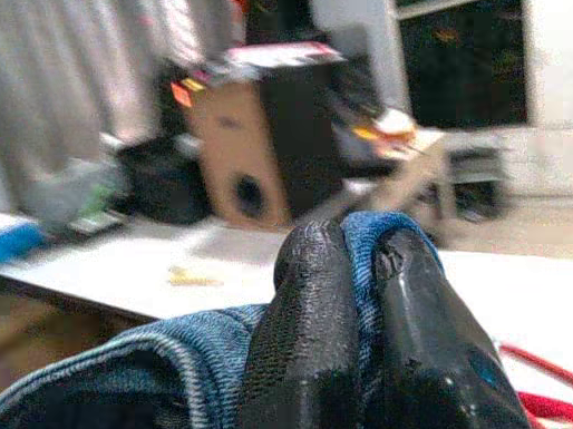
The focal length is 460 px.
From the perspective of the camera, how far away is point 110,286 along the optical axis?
0.92 meters

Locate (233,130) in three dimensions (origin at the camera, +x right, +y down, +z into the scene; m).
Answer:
(-0.109, -0.173, 0.940)

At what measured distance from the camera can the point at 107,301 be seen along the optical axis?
86.5cm

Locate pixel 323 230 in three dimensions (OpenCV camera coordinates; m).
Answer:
(0.007, 0.003, 0.081)

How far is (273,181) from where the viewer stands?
0.93 meters

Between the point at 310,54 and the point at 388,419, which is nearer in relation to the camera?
the point at 388,419

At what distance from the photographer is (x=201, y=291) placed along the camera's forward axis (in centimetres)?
81.0

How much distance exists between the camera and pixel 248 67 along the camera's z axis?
2.900 feet

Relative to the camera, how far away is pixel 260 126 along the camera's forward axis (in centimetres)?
89.6

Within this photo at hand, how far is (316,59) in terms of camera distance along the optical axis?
0.98 metres

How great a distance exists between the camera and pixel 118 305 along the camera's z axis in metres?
0.84

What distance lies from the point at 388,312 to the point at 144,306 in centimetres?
80.6

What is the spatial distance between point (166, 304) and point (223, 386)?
762mm

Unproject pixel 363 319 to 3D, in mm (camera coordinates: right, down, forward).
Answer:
(12, 17, 71)

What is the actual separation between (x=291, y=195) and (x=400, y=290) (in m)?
0.90

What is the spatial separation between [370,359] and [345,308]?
0.036 feet

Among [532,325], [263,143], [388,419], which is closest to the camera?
[388,419]

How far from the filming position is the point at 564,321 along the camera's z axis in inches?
19.95

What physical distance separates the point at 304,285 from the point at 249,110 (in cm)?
85.8

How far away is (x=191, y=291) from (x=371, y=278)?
30.59 inches

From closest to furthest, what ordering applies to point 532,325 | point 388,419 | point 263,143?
point 388,419 < point 532,325 < point 263,143
